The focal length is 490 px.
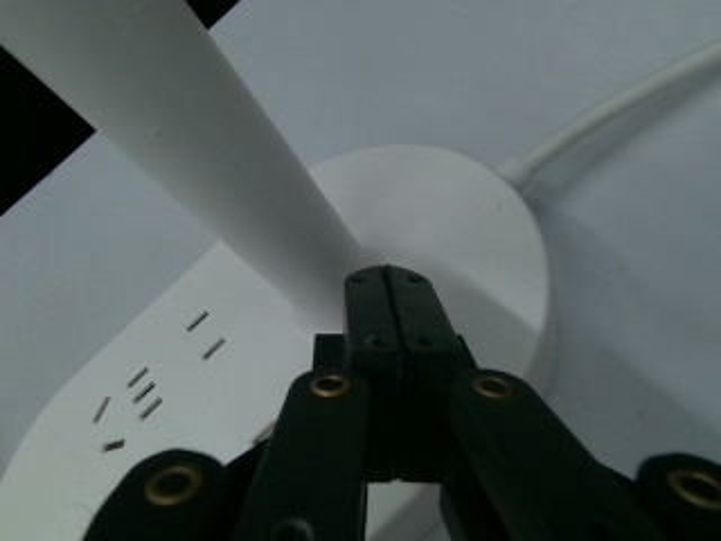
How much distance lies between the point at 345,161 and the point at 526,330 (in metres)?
0.078

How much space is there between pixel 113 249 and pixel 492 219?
189mm

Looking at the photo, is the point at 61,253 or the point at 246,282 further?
the point at 61,253

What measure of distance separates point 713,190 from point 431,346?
0.362 feet

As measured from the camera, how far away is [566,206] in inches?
5.95

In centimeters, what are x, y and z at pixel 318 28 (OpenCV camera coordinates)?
(-2.2, -12.9, 25.9)

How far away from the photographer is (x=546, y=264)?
111 millimetres

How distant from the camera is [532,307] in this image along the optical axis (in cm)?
10.7

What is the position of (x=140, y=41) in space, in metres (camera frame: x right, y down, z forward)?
(-0.028, -0.029, 0.061)

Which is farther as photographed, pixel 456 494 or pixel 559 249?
pixel 559 249

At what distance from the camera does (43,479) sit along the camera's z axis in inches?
5.34

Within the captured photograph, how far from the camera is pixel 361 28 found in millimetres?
243

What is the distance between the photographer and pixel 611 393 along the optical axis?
0.121 meters

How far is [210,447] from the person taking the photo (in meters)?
0.120

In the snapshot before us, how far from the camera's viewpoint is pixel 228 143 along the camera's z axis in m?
0.077

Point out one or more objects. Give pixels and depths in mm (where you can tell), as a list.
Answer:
- stem (194, 145): 74 mm
- white cord (665, 80)

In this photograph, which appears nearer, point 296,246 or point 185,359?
point 296,246
